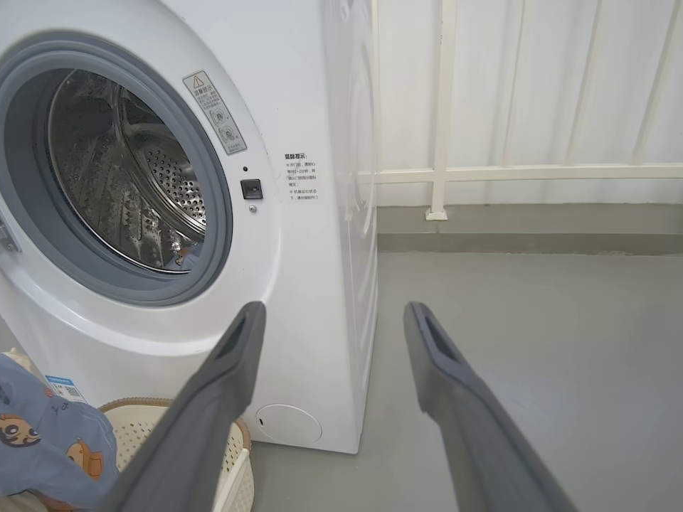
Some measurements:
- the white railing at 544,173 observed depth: 103cm
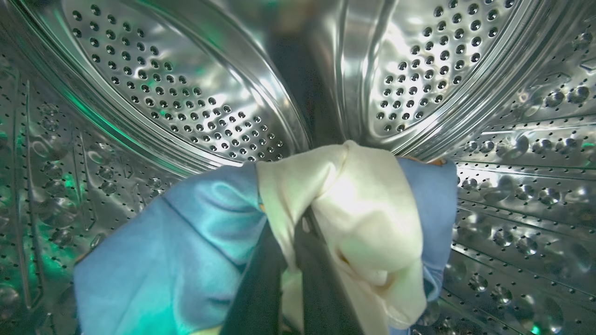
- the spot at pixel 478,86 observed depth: 21cm
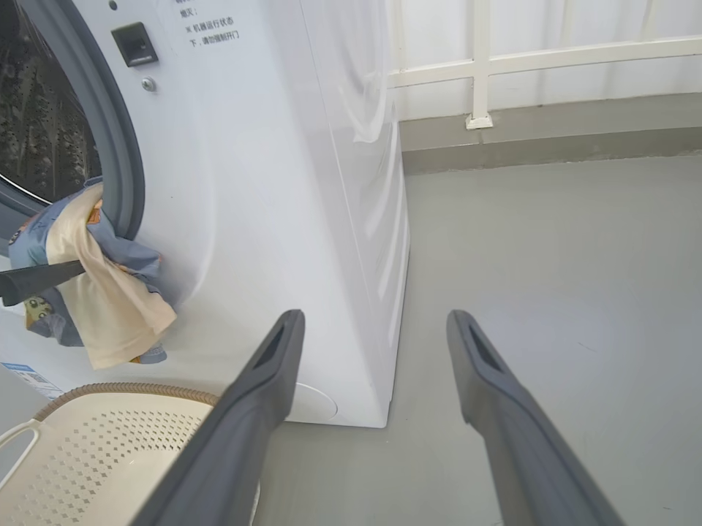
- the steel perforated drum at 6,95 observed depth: 49cm
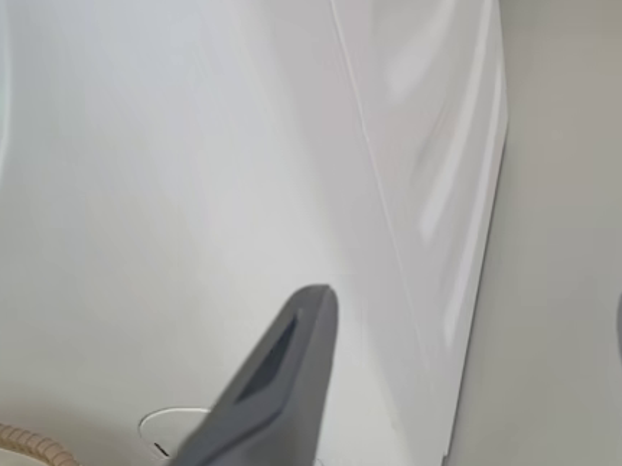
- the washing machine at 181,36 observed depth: 20cm
